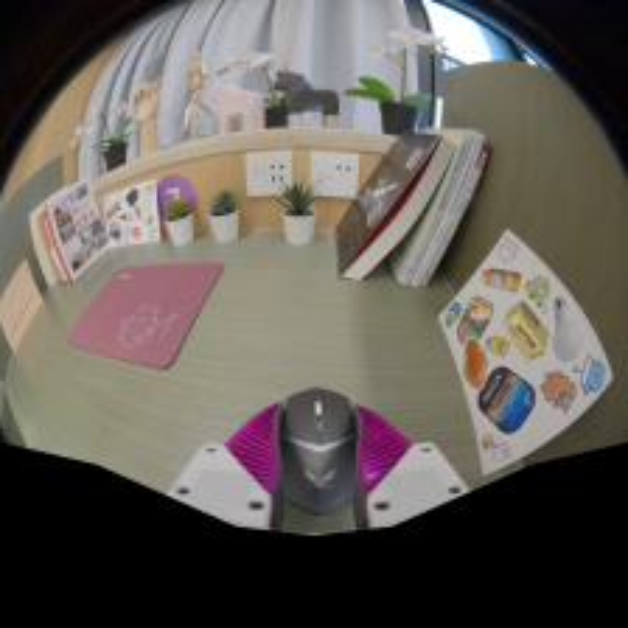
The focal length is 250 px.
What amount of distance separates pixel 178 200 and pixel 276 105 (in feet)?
1.194

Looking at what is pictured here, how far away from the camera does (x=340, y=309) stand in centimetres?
30.2

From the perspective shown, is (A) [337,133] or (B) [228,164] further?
(B) [228,164]

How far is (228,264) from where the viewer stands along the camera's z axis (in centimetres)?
37.8

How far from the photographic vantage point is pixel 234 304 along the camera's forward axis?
306mm

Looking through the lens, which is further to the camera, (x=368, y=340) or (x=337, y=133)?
(x=337, y=133)

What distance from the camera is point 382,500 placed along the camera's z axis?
62 millimetres

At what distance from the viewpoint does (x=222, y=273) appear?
0.361 meters

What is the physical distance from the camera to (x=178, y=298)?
1.018ft

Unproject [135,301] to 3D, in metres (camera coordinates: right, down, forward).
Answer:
(-0.278, -0.018, 0.307)

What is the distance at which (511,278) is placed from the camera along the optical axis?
18.7 cm

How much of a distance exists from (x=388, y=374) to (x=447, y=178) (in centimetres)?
24.4

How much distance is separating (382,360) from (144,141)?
69.1 centimetres

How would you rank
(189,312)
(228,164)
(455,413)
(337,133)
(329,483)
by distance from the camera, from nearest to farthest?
(329,483) < (455,413) < (189,312) < (337,133) < (228,164)

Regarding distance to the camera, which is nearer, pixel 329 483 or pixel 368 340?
pixel 329 483

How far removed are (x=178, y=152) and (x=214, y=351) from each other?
1.380ft

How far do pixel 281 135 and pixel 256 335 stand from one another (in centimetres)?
35.2

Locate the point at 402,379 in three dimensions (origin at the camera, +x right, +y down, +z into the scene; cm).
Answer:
(8.7, 6.6, 22.6)

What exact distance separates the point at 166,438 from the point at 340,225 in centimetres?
43.2

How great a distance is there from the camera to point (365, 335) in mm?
270

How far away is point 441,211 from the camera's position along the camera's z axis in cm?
26.5

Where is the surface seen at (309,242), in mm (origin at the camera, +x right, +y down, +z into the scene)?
(-9, -129, 434)

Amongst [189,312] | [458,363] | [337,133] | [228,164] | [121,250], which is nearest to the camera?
[458,363]
